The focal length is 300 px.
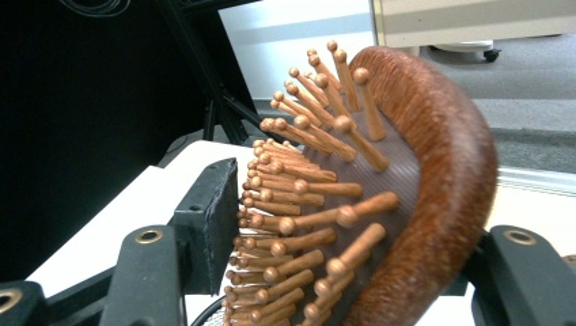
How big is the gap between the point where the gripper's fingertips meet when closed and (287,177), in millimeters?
11

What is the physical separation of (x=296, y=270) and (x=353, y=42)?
1.296m

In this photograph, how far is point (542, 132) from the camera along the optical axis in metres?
1.079

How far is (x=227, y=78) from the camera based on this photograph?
4.619 ft

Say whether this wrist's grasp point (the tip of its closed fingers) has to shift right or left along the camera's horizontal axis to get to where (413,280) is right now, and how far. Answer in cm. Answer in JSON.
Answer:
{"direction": "right", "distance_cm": 2.0}

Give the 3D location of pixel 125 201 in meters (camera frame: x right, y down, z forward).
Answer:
(-0.244, 0.059, 0.445)

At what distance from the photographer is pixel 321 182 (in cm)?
9.6

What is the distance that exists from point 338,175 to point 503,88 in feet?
5.144

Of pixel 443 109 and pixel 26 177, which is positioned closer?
pixel 443 109

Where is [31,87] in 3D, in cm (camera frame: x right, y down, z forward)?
(-87.3, -25.7, 100.3)

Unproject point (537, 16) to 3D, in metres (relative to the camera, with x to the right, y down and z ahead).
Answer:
(0.797, -0.464, 0.935)

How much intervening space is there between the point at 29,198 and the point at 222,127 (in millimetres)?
839

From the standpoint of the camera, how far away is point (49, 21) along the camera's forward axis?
3.330ft

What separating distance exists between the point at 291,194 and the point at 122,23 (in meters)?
1.405

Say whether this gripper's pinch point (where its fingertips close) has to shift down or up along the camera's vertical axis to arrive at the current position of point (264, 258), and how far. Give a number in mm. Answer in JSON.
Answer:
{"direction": "down", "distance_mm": 25}

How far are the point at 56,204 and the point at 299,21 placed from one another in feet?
4.021

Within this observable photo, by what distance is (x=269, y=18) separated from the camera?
4.402 feet

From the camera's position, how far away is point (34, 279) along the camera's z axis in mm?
378

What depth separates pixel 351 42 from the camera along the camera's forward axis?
124.4cm

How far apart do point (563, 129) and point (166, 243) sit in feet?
4.716

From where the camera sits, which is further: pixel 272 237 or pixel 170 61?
pixel 170 61

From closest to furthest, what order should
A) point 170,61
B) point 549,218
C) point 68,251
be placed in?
point 549,218, point 68,251, point 170,61

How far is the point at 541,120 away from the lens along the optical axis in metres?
1.120

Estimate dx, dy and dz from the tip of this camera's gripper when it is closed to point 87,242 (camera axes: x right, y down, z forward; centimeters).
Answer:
(-28.1, 10.3, 28.8)

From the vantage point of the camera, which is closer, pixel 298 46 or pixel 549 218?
pixel 549 218

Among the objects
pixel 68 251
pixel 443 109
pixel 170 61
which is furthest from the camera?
pixel 170 61

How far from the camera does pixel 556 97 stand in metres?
1.178
